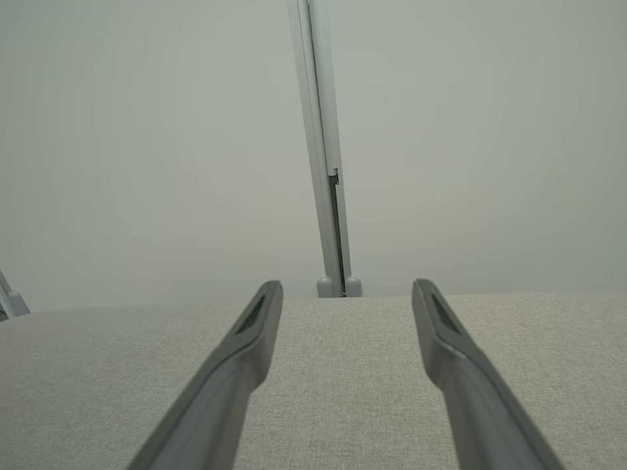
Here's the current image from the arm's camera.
> Determine whether the surface at [430, 186] is positioned at a distance of less than 31 cm from the camera. (Y/N)
N.
> Which is closer to the camera if you compare the surface at [470, 397] and the surface at [151, 171]?
The surface at [470, 397].
> What distance separates the surface at [153, 126] from the camera? Give it in cm.
About 74.6 cm.
> Who's closer to the camera, the surface at [471, 109] or the surface at [201, 391]?
The surface at [201, 391].
> Tell me how far into the scene the surface at [509, 25] sits, measured from the camera. Give it in cm.
About 55.0 cm.
> How far is the surface at [509, 25] away from the surface at [471, 109]? Give it in cm.
About 14.3 cm.
